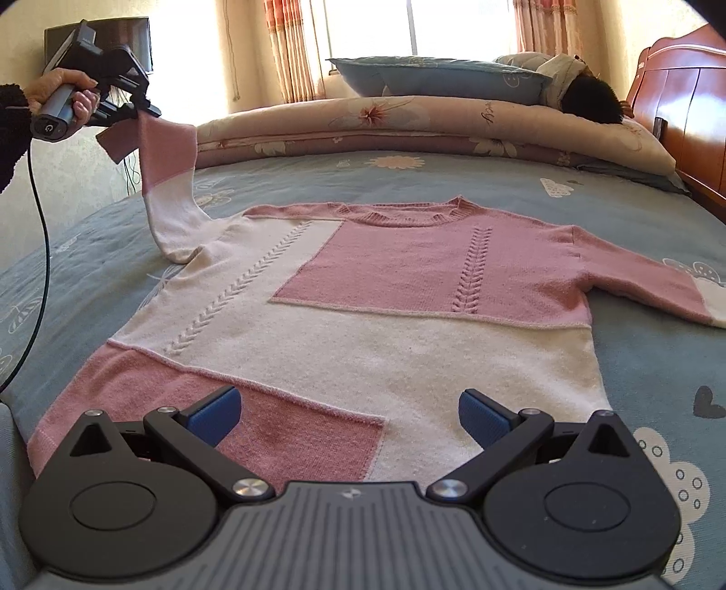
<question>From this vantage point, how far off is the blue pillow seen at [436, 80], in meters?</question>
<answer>0.845 m or so.</answer>
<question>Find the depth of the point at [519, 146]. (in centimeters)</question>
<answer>78.0 cm or so.</answer>
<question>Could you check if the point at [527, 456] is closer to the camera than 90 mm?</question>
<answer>Yes</answer>
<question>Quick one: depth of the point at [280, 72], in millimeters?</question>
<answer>It's 2223 mm away.</answer>
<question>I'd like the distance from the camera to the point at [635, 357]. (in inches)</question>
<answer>7.6 in or so.</answer>
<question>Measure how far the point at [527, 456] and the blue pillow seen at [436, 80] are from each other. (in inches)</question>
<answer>The distance is about 43.4 in.</answer>
